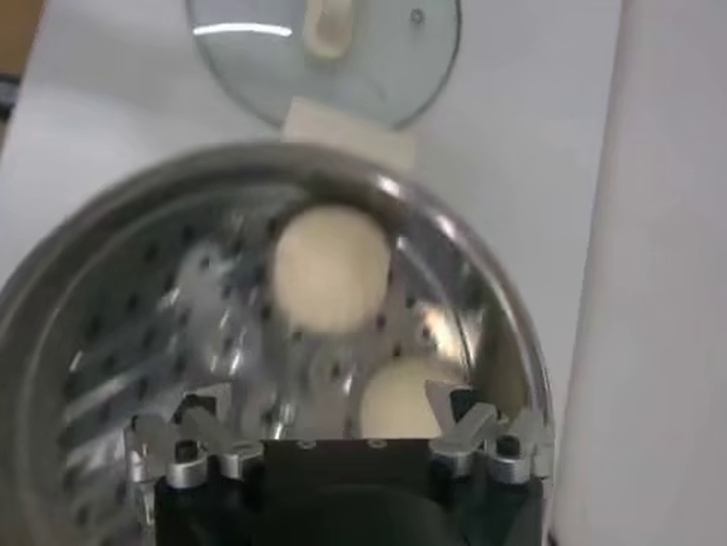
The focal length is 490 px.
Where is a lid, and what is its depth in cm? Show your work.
Location: (393, 60)
Edge pixels: (206, 64), (451, 64)
Span in pixels = 451 - 206 = 245 px
Physical span ≈ 25.3 cm
Distance = focal length × physical span / span in pixels = 490 × 25.3 / 245 = 50.6 cm
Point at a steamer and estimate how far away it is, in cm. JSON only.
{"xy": [52, 319], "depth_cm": 27.7}
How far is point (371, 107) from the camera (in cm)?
49.3
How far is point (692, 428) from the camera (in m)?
0.519
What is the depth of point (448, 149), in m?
0.506
